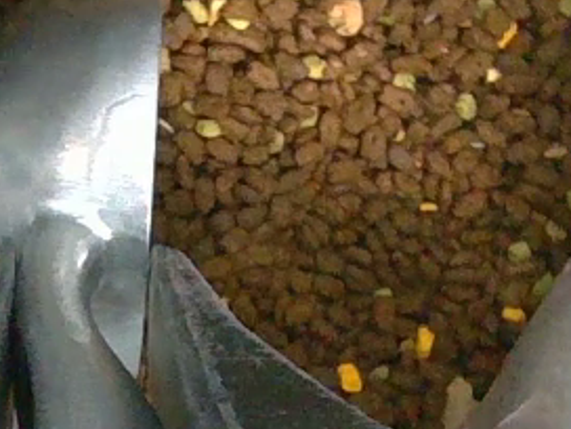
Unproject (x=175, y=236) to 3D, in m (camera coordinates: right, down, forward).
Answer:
(-0.030, 0.006, 0.245)

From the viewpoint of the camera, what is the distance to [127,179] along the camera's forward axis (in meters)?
0.147

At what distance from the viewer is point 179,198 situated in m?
0.239

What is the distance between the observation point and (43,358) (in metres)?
0.110

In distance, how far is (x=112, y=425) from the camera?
0.101 metres

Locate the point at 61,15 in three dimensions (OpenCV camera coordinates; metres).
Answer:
(-0.042, -0.037, 0.165)

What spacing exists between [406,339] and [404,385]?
1.3 cm

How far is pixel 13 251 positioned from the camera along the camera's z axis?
13.5 centimetres

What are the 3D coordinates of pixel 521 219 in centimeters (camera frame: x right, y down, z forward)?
(6.3, 0.1, 26.9)

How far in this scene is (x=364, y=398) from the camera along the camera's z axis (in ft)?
0.863

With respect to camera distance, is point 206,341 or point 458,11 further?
point 458,11

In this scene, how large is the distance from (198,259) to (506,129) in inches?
3.63

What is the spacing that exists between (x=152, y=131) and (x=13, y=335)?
4.5 centimetres

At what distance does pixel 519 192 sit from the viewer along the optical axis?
0.268 metres

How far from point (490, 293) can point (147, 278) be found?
0.153 metres

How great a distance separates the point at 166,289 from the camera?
12.5 centimetres

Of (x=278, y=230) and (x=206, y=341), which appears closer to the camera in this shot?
(x=206, y=341)

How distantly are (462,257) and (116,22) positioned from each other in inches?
5.60

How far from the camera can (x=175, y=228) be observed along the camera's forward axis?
0.243 metres

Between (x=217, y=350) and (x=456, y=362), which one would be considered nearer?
(x=217, y=350)

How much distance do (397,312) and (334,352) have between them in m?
0.022
